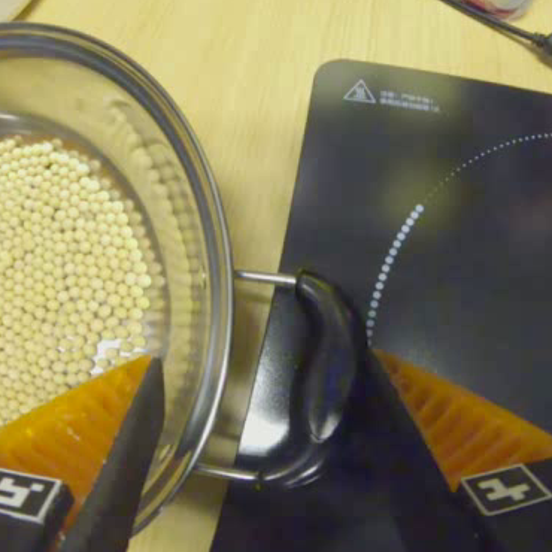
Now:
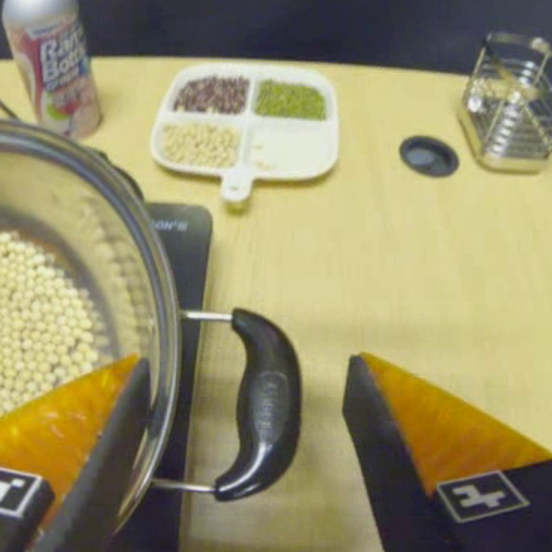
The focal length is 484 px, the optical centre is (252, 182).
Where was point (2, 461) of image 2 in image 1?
on the gripper
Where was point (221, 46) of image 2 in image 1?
out of view
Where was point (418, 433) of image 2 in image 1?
on the gripper
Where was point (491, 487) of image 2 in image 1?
on the gripper
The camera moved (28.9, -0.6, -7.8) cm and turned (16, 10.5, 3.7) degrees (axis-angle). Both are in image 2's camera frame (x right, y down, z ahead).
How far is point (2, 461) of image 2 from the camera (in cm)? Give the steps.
Same point in image 1: it moves with the camera, so can't triangulate
Depth ~ 7.8 cm
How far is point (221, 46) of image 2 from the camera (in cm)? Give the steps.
Same point in image 1: out of view, so can't triangulate
Depth ~ 62.1 cm
